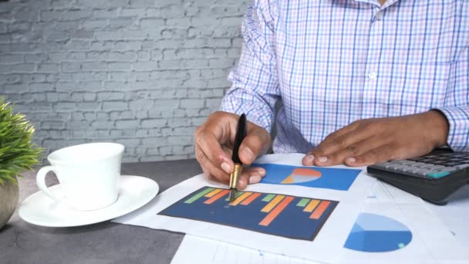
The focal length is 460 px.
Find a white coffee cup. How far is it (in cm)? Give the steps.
Location: (85, 174)
Edge pixels: (38, 184), (119, 167)
Apparent size = √((119 - 38)² + (184 - 167)²) = 83 px
True size ≈ 8.1 cm
Depth = focal length × true size / apparent size = 460 × 8.1 / 83 = 44.9 cm
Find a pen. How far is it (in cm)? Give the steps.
Location: (236, 157)
Edge pixels: (231, 201), (243, 113)
Apparent size = √((243 - 231)² + (201 - 113)²) = 89 px
True size ≈ 10.9 cm
Depth = focal length × true size / apparent size = 460 × 10.9 / 89 = 56.3 cm
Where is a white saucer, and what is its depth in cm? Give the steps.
Location: (72, 218)
Edge pixels: (20, 216), (157, 191)
Apparent size = √((157 - 20)² + (216 - 191)²) = 139 px
True size ≈ 13.7 cm
Depth = focal length × true size / apparent size = 460 × 13.7 / 139 = 45.3 cm
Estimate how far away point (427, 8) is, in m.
0.690
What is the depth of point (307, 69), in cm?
77.9
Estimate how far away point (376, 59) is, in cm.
71.8
